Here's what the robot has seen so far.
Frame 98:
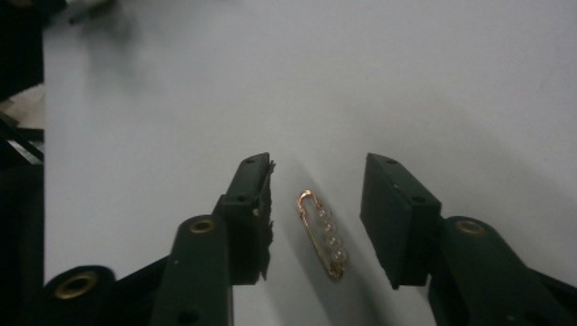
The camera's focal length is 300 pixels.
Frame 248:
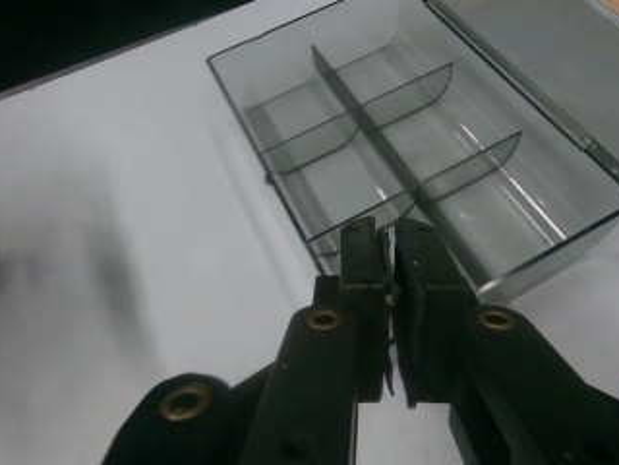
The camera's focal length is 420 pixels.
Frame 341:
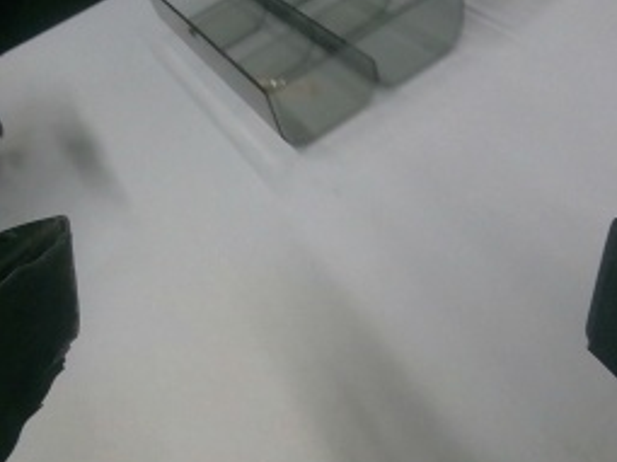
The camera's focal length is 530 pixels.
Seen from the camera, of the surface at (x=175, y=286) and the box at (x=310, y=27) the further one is the box at (x=310, y=27).
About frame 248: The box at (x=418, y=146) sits 0.234 metres from the camera.
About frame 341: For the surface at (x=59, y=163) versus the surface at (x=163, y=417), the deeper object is the surface at (x=59, y=163).
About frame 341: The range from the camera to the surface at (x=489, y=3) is 0.317 metres.
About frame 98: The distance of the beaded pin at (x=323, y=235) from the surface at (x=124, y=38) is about 0.231 metres.
